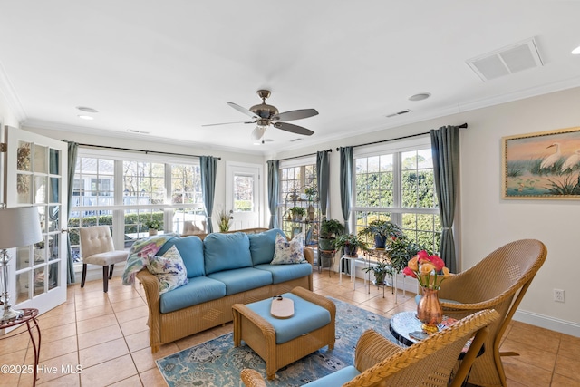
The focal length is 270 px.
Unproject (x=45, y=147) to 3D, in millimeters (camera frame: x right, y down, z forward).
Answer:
(-3104, -587, 3436)

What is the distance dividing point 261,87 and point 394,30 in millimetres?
1397

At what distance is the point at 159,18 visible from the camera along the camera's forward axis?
1.76 m

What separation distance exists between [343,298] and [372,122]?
270 cm

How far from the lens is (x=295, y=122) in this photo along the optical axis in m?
4.35

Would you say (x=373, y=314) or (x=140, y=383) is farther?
(x=373, y=314)

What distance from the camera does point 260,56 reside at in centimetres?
223

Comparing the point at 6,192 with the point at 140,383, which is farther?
the point at 6,192

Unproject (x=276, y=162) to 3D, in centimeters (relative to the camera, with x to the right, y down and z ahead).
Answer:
(-31, -73, 636)

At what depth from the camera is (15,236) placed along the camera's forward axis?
6.64ft

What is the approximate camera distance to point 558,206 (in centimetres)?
283

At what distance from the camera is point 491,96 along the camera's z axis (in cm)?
314

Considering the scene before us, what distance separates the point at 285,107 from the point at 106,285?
11.9 feet

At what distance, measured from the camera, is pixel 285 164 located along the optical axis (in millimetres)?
6227

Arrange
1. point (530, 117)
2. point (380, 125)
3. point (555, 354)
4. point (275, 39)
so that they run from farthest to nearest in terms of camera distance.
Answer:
1. point (380, 125)
2. point (530, 117)
3. point (555, 354)
4. point (275, 39)

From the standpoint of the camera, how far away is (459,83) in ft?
9.25

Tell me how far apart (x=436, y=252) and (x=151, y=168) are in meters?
5.18

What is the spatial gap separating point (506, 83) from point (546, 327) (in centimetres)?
262

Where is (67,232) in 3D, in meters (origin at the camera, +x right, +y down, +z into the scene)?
(-3.20, 0.56, 3.89)

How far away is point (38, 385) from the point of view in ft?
6.63

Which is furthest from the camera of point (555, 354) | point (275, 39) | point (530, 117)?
point (530, 117)

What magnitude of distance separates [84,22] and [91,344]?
2744mm
